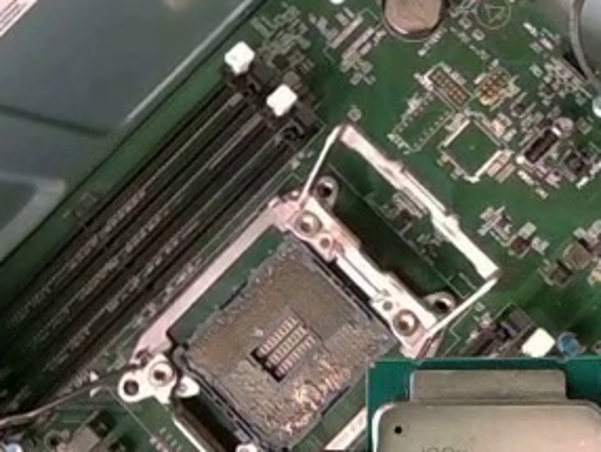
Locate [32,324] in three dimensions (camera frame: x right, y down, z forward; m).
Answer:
(-0.092, 0.033, 0.311)

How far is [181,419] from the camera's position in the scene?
0.29 meters

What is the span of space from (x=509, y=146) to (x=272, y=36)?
92 millimetres

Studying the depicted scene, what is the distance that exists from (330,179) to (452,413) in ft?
0.48

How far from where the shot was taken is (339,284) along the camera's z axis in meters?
0.29

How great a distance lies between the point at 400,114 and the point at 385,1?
0.04m

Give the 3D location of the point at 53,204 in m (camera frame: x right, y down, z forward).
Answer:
(-0.085, -0.008, 0.307)

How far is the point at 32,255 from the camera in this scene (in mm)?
312

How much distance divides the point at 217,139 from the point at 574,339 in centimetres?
13.9

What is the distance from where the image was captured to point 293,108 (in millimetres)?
286

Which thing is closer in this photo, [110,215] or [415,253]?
[415,253]

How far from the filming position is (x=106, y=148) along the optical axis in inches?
11.82

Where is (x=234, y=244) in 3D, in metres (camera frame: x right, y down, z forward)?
(-0.022, 0.006, 0.296)

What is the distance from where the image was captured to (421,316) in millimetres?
277

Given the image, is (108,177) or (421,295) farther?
(108,177)

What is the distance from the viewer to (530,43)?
27.6cm

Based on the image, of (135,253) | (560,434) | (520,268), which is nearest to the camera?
(560,434)

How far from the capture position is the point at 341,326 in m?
0.29

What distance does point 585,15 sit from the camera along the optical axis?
0.935 ft

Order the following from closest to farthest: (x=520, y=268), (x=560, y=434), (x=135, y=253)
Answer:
1. (x=560, y=434)
2. (x=520, y=268)
3. (x=135, y=253)

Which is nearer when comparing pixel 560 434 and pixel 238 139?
pixel 560 434

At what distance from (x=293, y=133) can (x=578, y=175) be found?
9.9cm

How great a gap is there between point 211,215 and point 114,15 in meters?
0.09
